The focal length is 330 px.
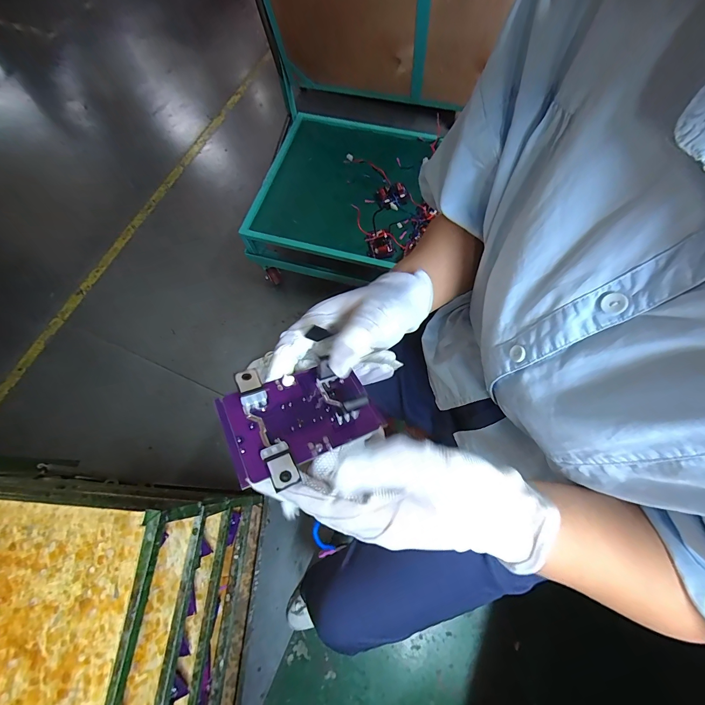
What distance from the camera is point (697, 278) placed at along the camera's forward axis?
0.160m

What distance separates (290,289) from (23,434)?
0.948 m

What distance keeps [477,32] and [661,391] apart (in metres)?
0.999

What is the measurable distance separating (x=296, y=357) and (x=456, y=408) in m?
0.230

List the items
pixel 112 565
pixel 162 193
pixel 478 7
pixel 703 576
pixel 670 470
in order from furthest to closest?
pixel 162 193 → pixel 478 7 → pixel 112 565 → pixel 703 576 → pixel 670 470

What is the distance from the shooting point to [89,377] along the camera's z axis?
1.123 m

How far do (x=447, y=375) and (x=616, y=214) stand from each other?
0.768 feet

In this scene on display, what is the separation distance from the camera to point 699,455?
0.531 ft

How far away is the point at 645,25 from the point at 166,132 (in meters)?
2.057

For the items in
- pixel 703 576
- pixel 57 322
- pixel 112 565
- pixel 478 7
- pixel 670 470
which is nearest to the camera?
pixel 670 470

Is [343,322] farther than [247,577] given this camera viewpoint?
No

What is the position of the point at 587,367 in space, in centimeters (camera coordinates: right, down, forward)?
(14.7, 1.0, 20.5)

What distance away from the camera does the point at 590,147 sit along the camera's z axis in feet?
0.609

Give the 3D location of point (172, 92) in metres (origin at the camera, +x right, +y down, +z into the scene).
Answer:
(-0.915, -1.324, 1.669)

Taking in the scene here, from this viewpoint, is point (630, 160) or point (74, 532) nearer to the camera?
point (630, 160)

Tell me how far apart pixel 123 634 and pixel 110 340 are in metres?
1.026

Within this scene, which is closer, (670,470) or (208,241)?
(670,470)

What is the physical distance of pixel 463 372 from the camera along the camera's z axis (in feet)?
1.221

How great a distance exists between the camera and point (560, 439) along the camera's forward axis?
0.749ft

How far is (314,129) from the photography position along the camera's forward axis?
117.0 centimetres

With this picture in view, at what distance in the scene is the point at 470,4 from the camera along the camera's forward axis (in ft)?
2.411

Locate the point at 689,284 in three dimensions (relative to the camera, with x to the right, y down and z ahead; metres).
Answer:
(0.168, -0.034, 0.163)

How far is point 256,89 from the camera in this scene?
1.622 m
